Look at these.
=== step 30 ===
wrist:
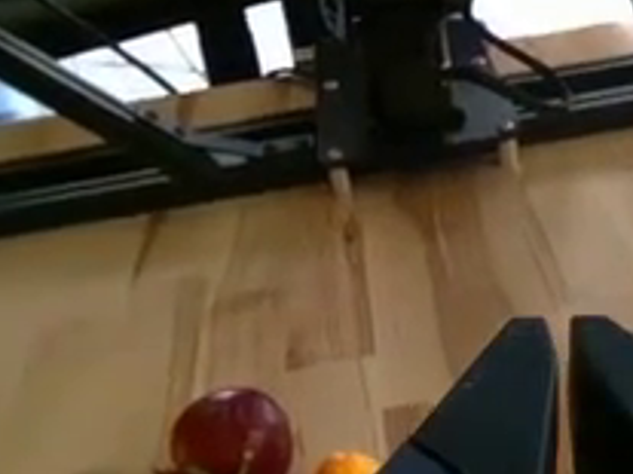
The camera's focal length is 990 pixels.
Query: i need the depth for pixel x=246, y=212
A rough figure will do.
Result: Its depth is about 0.62 metres.
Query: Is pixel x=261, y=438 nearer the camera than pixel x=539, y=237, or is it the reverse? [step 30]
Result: Should be pixel x=261, y=438.
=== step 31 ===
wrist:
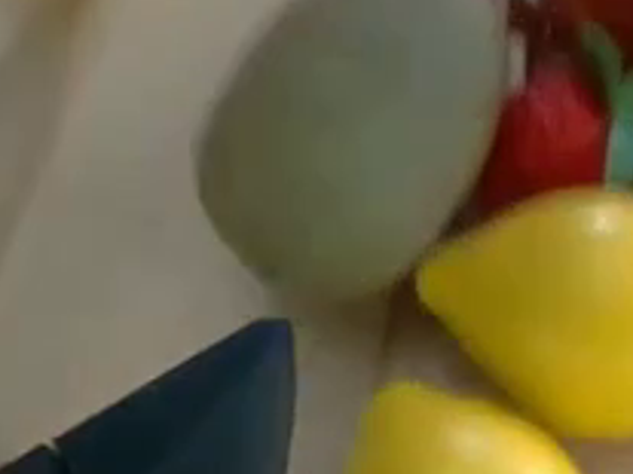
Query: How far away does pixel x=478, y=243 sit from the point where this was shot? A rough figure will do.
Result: It's 0.18 metres away.
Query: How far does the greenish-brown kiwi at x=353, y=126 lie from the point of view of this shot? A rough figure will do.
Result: Close to 0.18 metres.
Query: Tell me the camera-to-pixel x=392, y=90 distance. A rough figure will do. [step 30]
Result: 0.61 metres from the camera.
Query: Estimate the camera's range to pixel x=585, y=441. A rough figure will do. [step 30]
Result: Looks like 0.09 metres.
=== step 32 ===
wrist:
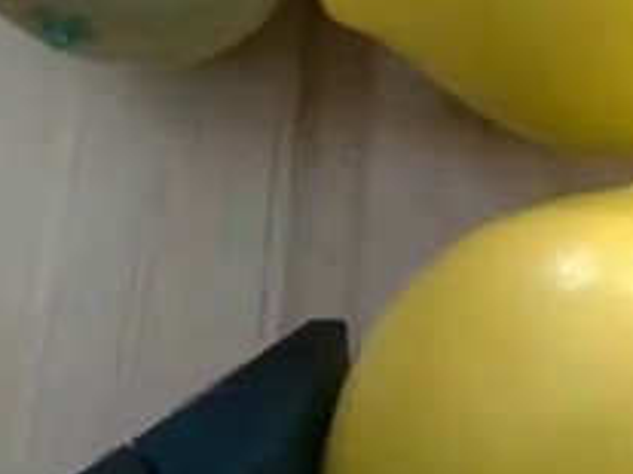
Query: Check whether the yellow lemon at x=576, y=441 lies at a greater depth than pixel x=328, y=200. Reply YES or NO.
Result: NO
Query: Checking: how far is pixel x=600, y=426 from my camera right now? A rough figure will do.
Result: It's about 0.07 metres away.
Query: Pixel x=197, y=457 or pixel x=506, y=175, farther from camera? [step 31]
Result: Pixel x=506, y=175 is the farther one.
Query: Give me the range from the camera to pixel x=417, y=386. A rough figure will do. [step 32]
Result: 0.08 metres from the camera.
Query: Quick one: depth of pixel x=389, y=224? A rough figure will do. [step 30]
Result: About 0.57 metres from the camera.
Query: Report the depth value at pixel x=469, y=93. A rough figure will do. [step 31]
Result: About 0.18 metres.
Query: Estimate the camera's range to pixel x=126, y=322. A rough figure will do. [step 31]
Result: Roughly 0.21 metres.
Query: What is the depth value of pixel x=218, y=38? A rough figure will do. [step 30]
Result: Approximately 0.91 metres.
